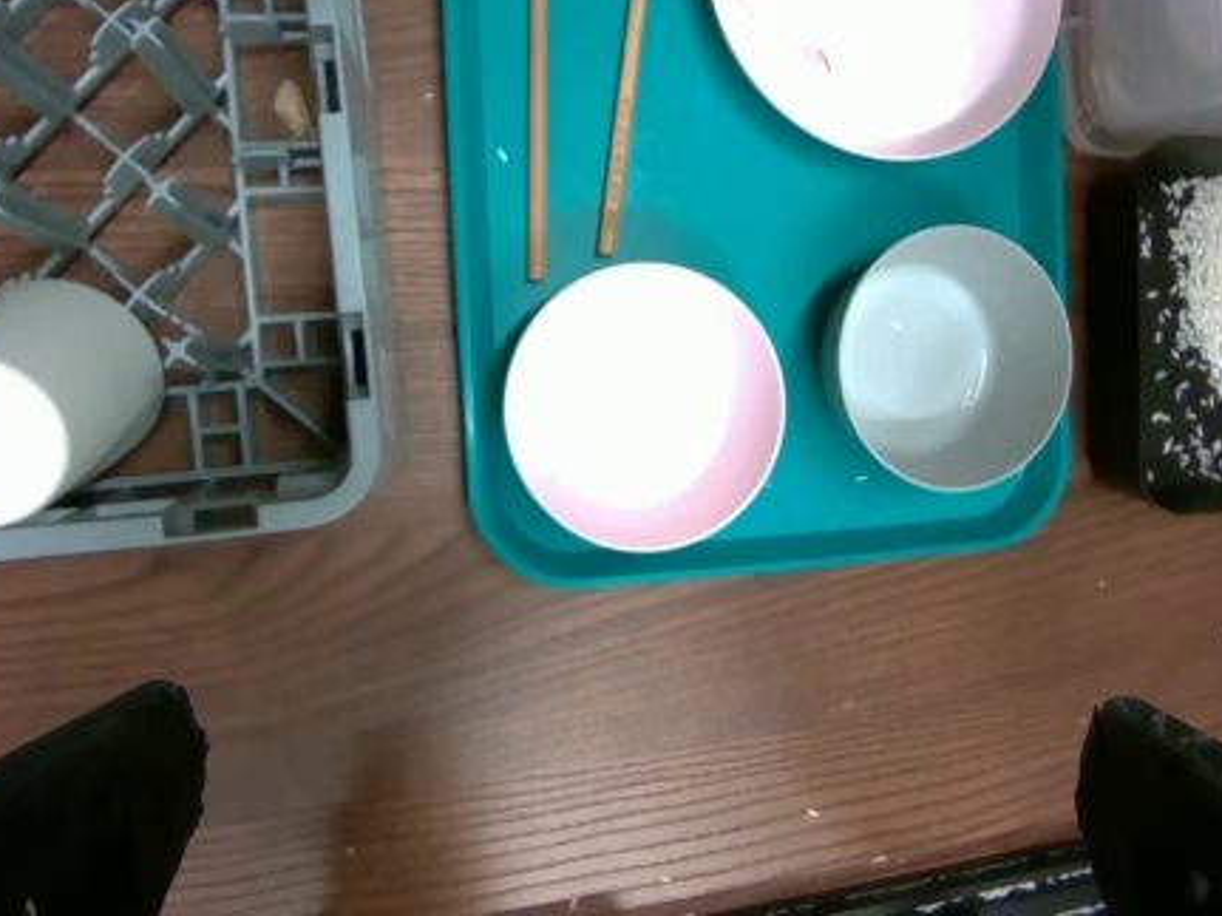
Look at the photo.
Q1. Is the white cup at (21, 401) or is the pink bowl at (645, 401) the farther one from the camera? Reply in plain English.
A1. Between the white cup at (21, 401) and the pink bowl at (645, 401), the more distant from the lens is the pink bowl.

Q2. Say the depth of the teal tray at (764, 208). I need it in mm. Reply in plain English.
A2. The depth of the teal tray at (764, 208) is 441 mm.

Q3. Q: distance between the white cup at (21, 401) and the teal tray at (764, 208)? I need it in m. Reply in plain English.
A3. Between the white cup at (21, 401) and the teal tray at (764, 208), the distance is 0.31 m.

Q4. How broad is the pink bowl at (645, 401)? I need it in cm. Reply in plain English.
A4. The real-world width of the pink bowl at (645, 401) is close to 12 cm.

